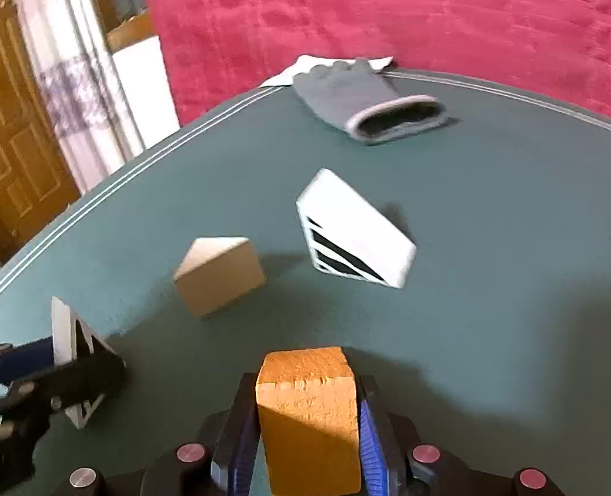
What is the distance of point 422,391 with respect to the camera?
0.12 m

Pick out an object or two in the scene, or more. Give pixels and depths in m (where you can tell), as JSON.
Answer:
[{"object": "orange block", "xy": [310, 424], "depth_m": 0.095}, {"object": "plain wooden wedge", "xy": [219, 274], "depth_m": 0.161}, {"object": "striped white wedge", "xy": [354, 238], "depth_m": 0.158}, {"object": "grey glove", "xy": [364, 103]}]

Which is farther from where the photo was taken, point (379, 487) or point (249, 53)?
point (249, 53)

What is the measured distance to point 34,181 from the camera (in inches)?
70.17

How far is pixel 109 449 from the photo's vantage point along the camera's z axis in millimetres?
122

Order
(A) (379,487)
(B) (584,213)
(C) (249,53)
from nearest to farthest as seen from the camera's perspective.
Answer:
(A) (379,487) < (B) (584,213) < (C) (249,53)

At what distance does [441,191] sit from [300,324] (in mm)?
122

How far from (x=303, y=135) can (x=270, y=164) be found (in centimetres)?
5.0

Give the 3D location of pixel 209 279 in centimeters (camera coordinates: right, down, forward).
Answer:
(-4.3, 1.4, 15.9)

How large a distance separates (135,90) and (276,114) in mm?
1575

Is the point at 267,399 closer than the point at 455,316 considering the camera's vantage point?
Yes

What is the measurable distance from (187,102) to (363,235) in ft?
2.45

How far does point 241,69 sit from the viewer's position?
23.35 inches

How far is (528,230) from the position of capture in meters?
0.17

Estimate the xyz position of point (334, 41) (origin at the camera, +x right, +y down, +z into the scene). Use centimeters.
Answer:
(4.1, -29.6, 45.7)

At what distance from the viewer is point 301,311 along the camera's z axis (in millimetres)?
161

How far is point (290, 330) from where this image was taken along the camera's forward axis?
0.15 m

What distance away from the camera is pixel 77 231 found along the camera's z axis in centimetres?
26.8
